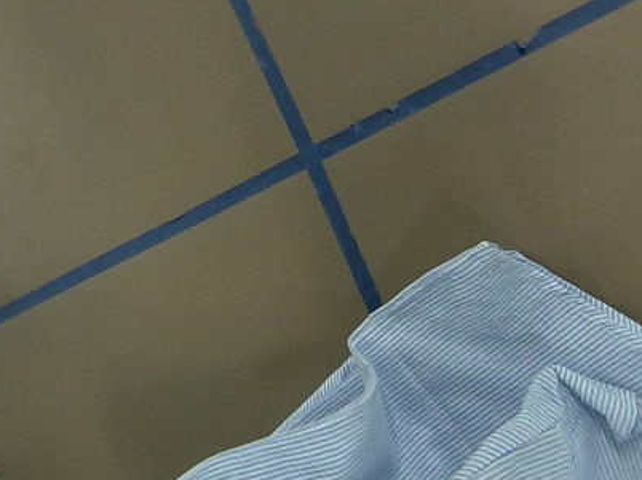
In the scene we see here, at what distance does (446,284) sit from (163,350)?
0.183m

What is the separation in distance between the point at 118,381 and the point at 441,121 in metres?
0.256

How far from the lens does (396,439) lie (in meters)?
0.393

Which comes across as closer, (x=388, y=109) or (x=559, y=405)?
(x=559, y=405)

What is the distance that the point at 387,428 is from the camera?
376mm

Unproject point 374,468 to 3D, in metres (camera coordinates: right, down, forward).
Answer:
(0.026, 0.109, 0.365)

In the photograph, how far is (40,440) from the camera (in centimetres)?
49.3

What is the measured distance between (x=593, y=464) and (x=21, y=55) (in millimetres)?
416

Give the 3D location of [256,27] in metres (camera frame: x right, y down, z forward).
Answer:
(-0.037, -0.123, 0.420)

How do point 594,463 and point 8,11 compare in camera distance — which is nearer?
point 594,463

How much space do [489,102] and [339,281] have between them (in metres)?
0.126

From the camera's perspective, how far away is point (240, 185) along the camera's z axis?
429mm

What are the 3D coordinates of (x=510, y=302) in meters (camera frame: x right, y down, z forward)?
(0.093, 0.030, 0.367)

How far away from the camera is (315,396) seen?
413 millimetres

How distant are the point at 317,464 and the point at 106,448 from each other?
7.48 inches

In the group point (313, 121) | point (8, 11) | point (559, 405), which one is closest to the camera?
point (559, 405)

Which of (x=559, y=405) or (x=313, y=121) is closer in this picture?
(x=559, y=405)

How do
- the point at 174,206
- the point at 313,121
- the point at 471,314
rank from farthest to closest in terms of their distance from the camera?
the point at 174,206 → the point at 313,121 → the point at 471,314

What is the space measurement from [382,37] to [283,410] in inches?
8.54

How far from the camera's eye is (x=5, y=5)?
48.2cm

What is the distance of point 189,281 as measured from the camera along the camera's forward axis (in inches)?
17.54

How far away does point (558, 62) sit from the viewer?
1.194ft

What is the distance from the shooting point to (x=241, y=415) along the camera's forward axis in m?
0.439
